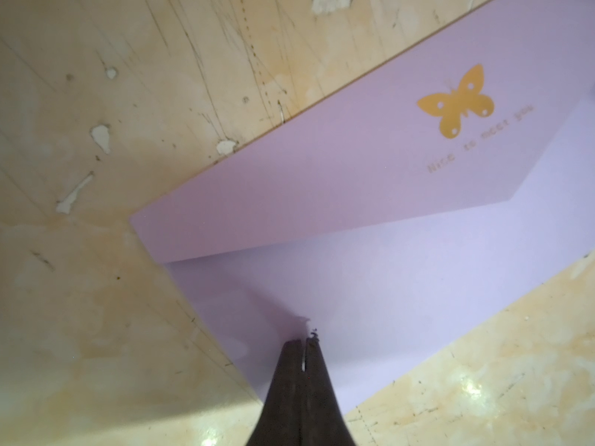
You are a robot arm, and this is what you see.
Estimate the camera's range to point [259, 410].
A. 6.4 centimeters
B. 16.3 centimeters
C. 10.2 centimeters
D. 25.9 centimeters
C
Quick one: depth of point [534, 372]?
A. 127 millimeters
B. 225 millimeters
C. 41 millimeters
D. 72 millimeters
A
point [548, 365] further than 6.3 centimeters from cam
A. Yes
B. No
A
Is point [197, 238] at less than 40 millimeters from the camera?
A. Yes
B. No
B
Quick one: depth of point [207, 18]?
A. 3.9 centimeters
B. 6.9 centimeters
B
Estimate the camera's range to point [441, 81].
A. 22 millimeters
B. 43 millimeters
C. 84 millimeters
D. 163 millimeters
C
